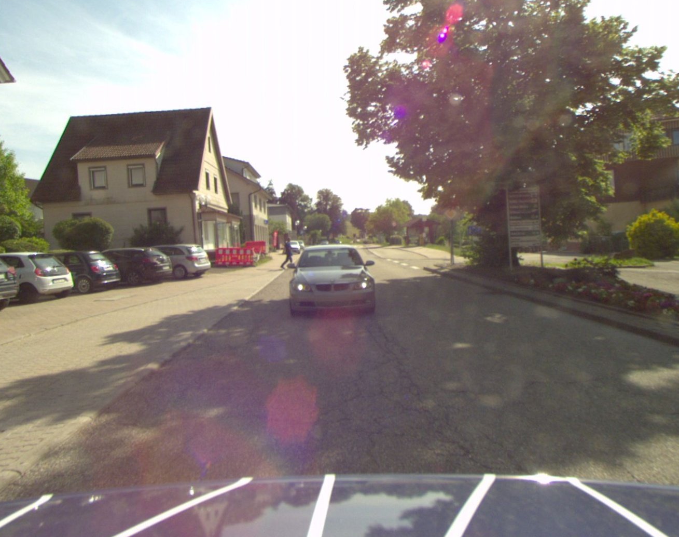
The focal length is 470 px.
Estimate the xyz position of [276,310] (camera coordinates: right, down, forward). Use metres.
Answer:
(-1.57, 0.99, 11.53)

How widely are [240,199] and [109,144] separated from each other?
15.8 m

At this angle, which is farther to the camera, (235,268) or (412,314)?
(235,268)

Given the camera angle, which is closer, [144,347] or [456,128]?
[144,347]

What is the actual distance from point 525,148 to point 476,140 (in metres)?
1.88

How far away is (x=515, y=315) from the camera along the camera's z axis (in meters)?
9.70

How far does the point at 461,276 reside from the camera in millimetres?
16923

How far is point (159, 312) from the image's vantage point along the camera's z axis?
38.9 feet

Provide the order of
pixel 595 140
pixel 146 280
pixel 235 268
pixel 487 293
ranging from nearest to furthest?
pixel 487 293 < pixel 595 140 < pixel 146 280 < pixel 235 268

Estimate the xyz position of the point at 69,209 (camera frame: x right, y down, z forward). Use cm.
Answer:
(-1617, -358, 2764)

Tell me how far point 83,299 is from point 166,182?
1401 cm

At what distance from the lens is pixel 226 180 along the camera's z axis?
119ft

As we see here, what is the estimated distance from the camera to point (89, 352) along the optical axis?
303 inches

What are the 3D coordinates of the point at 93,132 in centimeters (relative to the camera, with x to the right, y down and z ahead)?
(-1654, -911, 3075)

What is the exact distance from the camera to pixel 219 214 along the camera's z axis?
29.1 metres

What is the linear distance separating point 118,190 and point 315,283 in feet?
74.7

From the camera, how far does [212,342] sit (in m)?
8.12

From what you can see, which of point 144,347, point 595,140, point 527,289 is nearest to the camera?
point 144,347

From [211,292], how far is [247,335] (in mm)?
8157

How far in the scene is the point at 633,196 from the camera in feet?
130

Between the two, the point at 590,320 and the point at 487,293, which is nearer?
the point at 590,320

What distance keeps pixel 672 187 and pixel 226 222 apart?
1258 inches

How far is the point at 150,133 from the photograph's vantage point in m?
30.6
